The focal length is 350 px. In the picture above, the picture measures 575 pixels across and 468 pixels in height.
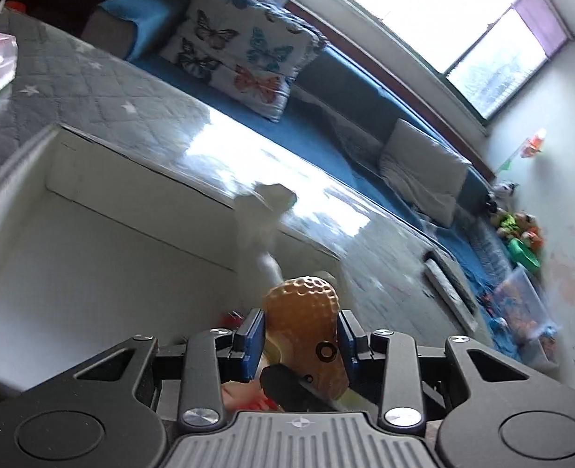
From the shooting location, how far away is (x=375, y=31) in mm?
2144

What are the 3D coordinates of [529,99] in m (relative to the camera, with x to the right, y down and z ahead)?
(2.085, -1.180, 2.304)

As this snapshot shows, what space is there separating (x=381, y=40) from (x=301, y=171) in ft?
7.19

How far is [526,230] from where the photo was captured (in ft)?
6.42

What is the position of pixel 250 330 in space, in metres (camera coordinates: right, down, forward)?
(-0.013, 0.033, 0.116)

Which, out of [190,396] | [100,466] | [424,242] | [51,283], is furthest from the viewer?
[424,242]

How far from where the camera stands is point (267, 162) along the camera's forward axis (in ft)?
1.65

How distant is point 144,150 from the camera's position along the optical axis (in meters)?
0.36

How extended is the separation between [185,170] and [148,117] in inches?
3.81

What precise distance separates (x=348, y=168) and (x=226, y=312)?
56.07 inches

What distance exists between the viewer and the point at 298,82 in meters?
1.70

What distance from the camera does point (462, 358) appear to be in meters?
0.08

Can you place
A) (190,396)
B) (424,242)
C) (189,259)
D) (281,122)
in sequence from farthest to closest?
(281,122)
(424,242)
(189,259)
(190,396)

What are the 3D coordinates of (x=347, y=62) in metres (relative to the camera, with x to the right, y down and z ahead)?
(0.318, -0.934, 1.703)

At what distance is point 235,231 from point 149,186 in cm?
8.1

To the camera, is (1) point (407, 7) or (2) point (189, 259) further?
(1) point (407, 7)

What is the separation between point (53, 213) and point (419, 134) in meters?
1.94

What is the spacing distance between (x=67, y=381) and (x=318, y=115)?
6.065ft

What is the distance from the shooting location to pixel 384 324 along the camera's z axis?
417 mm

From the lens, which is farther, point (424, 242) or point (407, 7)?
point (407, 7)

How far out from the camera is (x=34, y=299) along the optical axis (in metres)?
0.18

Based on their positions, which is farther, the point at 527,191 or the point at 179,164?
the point at 527,191

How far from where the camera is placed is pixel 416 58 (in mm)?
2281
